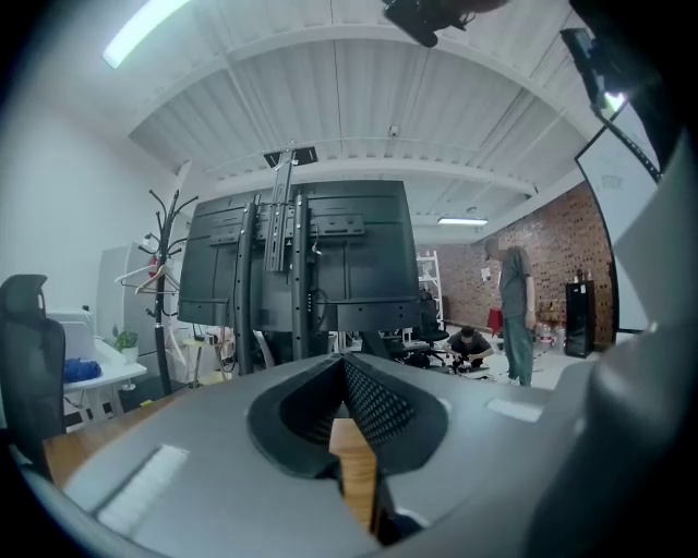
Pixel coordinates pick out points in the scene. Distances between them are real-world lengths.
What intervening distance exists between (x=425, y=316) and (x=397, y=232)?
7.942ft

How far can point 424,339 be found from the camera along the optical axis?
7.504 ft

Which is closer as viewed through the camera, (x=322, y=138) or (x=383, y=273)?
(x=383, y=273)

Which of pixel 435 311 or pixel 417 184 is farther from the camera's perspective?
pixel 435 311

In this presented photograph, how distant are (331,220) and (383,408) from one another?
0.558 metres

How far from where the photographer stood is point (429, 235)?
3.580m

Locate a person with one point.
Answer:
(515, 310)

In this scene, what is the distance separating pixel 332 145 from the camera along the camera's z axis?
1.658 m

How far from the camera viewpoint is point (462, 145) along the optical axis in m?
1.482

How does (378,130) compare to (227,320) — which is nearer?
(227,320)

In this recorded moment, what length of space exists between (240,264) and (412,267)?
0.615 metres

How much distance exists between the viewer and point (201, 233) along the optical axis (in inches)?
25.94

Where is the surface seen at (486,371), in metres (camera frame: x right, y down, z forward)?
(1.773, 1.189, 1.521)

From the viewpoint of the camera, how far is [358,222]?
1.811 ft

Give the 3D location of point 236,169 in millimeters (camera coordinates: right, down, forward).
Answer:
(-1537, -1509, 1814)

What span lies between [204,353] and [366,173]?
2.797 meters

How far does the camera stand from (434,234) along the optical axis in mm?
3573

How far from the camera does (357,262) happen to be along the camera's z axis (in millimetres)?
611
